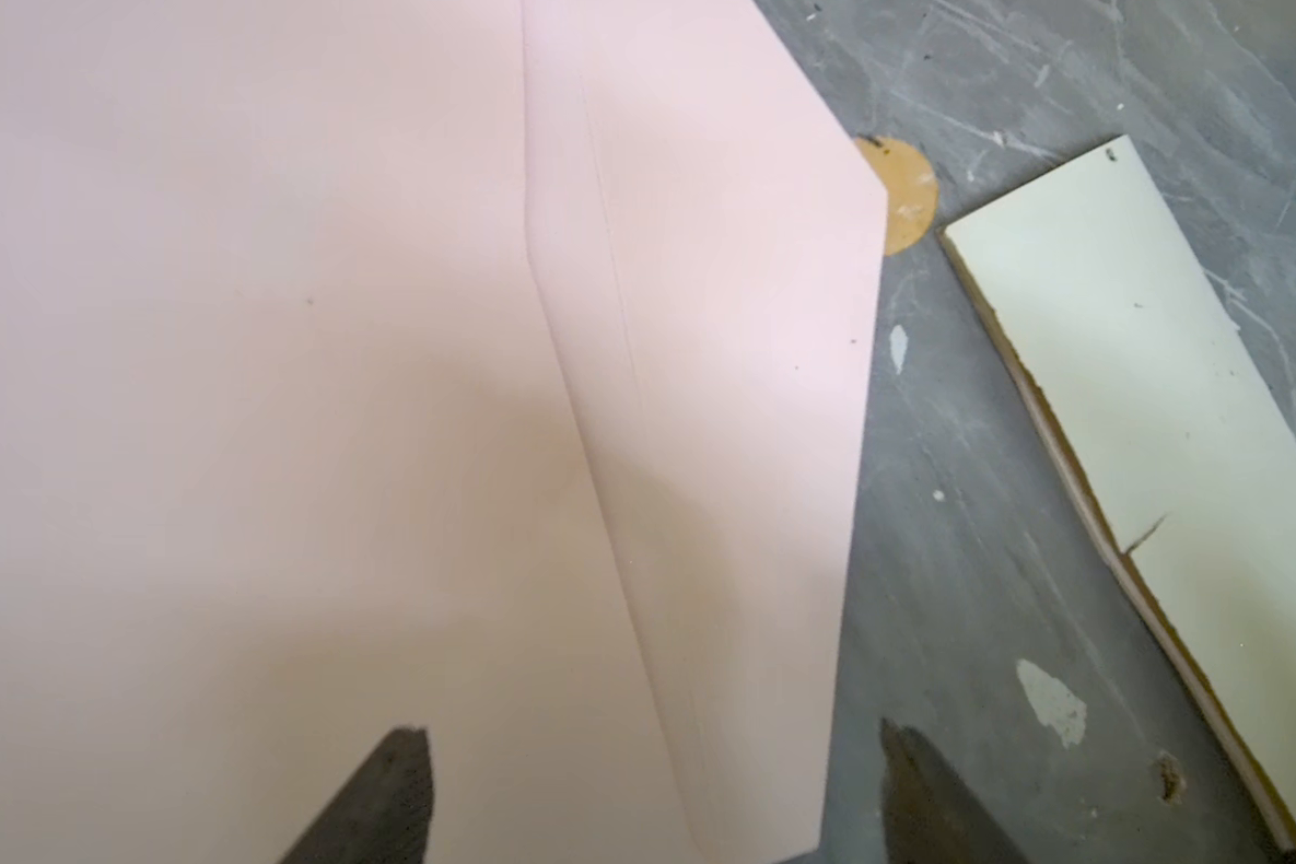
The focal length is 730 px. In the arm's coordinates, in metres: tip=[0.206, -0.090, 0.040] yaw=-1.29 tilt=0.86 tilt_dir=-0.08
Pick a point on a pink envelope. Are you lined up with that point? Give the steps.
Pink envelope: pixel (413, 199)
Spot straight below the gripper: (568, 732)
Error right in the picture ≈ -0.034 m
Error up in the picture ≈ 0.088 m
Picture right, in the arm's axes = (cos(yaw), sin(yaw)) = (cos(-1.29), sin(-1.29)) = (0.277, -0.961)
Picture up, in the arm's axes = (-sin(yaw), cos(yaw)) = (0.961, 0.277)
Move = error right · picture right + error up · picture up = -0.034 · (0.277, -0.961) + 0.088 · (0.961, 0.277) = (0.075, 0.057) m
Goal = tip + move = (0.206, -0.090) + (0.075, 0.057) = (0.281, -0.033) m
Distance to move = √(0.075² + 0.057²) = 0.094 m
Lined up (within 0.02 m)? 0.094 ≥ 0.02, so no
